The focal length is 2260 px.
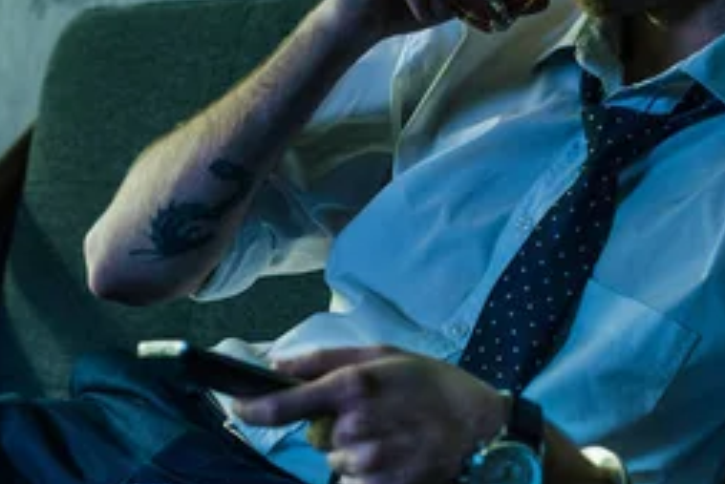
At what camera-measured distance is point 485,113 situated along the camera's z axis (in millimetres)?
1834

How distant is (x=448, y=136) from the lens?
1842 millimetres

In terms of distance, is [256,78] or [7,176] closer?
[256,78]

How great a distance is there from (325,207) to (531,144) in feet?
0.75

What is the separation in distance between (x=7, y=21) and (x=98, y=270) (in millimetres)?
1050

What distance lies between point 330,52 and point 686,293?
368mm

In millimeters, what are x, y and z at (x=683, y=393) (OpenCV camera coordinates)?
(225, 106, 1582)

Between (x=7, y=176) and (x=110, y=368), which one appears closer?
(x=110, y=368)

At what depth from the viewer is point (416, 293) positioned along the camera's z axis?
5.75 feet

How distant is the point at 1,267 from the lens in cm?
233

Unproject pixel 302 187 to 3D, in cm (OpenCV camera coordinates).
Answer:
(-5, -5, 191)

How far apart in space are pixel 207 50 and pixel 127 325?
0.91 ft

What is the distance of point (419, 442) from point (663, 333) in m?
0.32

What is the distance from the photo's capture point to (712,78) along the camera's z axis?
164 centimetres

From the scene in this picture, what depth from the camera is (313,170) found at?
1.91 m

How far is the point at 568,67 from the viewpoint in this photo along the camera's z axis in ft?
5.90

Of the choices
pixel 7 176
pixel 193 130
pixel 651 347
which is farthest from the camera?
pixel 7 176

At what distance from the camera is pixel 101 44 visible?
2299mm

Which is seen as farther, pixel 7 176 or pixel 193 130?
pixel 7 176

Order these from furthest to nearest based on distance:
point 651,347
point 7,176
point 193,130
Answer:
point 7,176 > point 193,130 > point 651,347

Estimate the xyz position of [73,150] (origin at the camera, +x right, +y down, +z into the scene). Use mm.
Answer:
(-293, -93, 2281)

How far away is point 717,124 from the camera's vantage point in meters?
1.66

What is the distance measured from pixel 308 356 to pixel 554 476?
167mm
